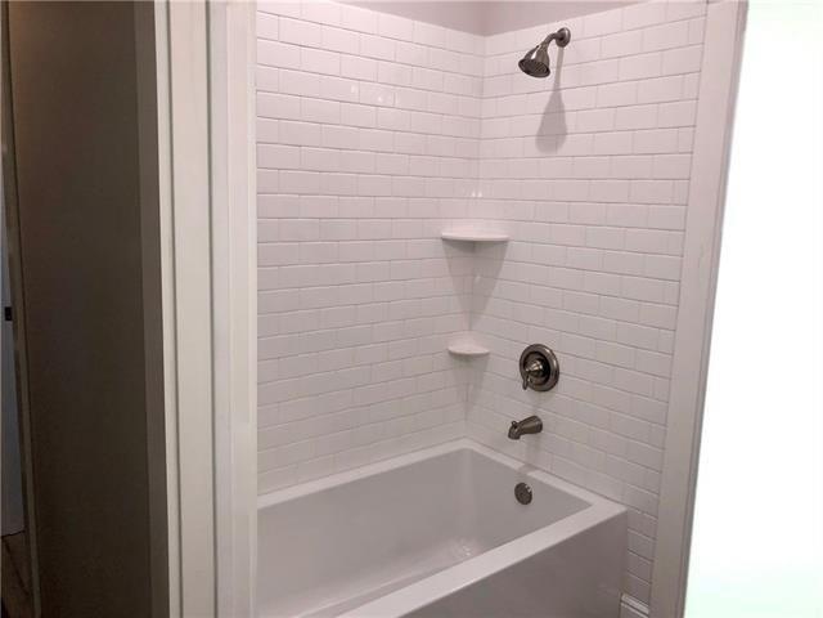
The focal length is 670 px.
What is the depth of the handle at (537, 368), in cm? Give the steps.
Endpoints: (539, 343), (539, 392)
True span: about 18.3 cm
Span in pixels = 392 - 343 = 49 px
Depth = focal length * true span / span in pixels = 670 * 18.3 / 49 = 250.2 cm
